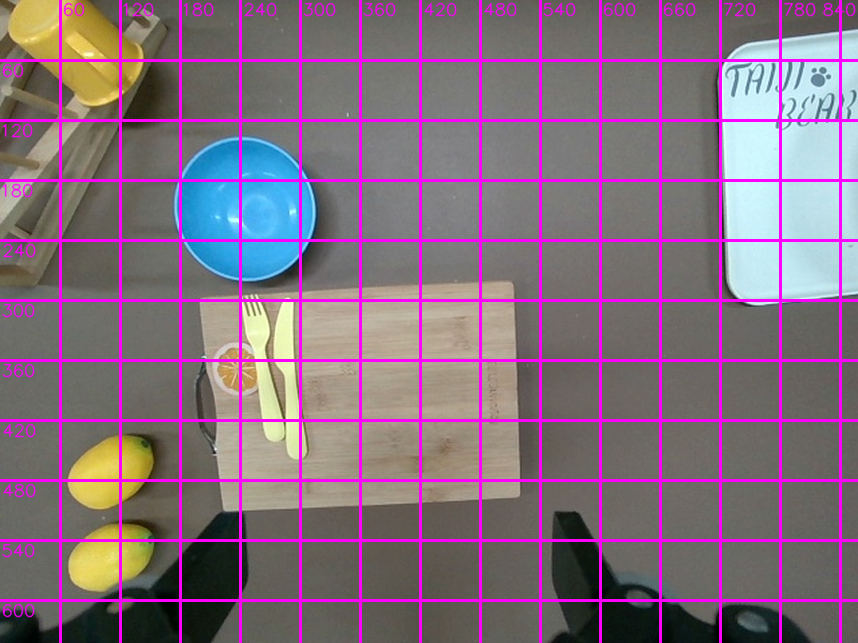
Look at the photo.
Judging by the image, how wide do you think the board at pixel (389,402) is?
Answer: 0.32 meters.
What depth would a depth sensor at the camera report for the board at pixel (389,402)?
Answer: 0.55 meters.
